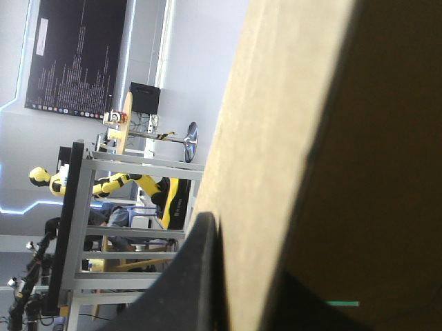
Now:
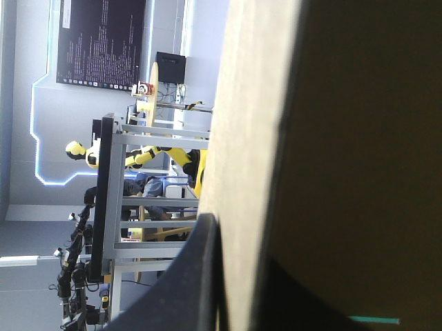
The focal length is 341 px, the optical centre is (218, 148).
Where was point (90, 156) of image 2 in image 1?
[54, 183]
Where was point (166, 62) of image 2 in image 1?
[140, 92]
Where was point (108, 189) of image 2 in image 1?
[73, 216]
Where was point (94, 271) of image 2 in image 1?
[50, 303]
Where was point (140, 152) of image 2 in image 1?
[108, 181]
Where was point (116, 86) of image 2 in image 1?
[87, 114]
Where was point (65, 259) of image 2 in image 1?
[20, 290]
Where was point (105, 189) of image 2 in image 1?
[70, 216]
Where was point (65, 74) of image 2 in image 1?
[35, 99]
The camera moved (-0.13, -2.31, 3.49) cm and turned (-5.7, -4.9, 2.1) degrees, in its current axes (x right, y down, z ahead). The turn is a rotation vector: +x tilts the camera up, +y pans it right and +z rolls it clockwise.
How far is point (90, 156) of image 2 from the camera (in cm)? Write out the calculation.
Same point in image 1: (54, 183)
Lens distortion: small
With the camera's turn undone = (54, 183) rotated by (5.7, 4.9, -2.1) degrees = (90, 154)
Parallax in y = 154 - 156 = -2 px, too small to triangulate
Depth by eye ~ 329.7 cm
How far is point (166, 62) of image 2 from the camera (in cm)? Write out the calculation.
Same point in image 1: (140, 92)
Lens distortion: small
With the camera's turn undone = (140, 92) rotated by (5.7, 4.9, -2.1) degrees = (166, 60)
Parallax in y = 60 - 62 = -2 px, too small to triangulate
Depth by eye ~ 481.6 cm
